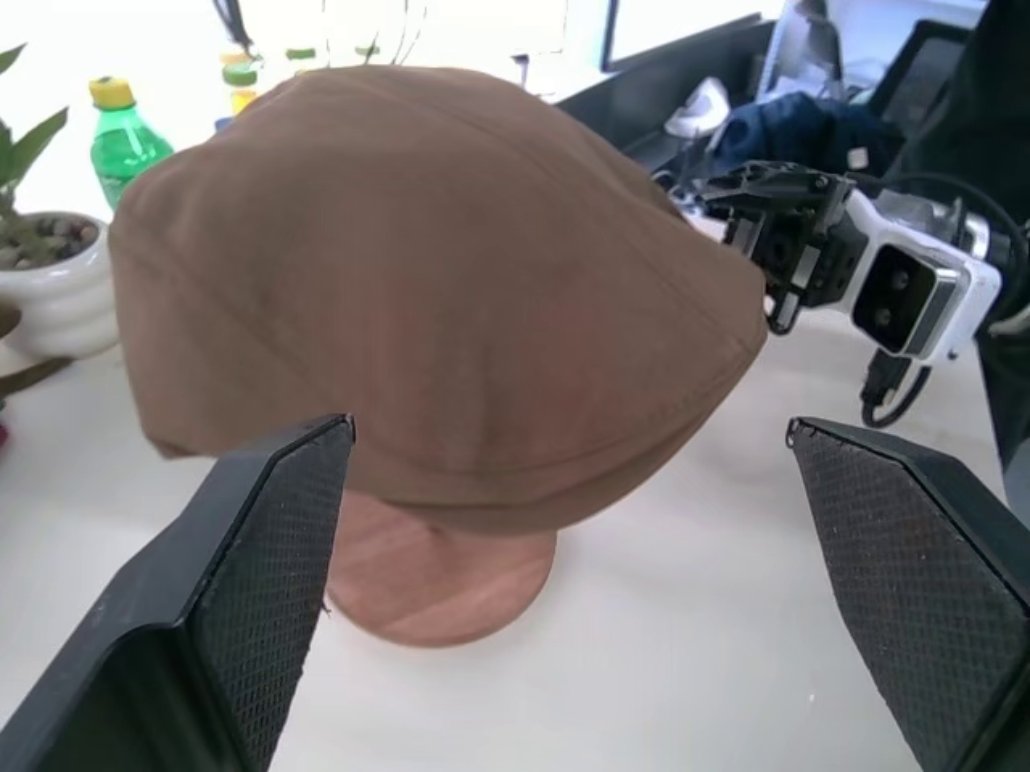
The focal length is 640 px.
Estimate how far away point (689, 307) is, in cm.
19.8
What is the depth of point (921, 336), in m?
0.27
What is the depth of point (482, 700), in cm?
31.1
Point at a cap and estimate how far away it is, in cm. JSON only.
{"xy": [435, 274], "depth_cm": 19.1}
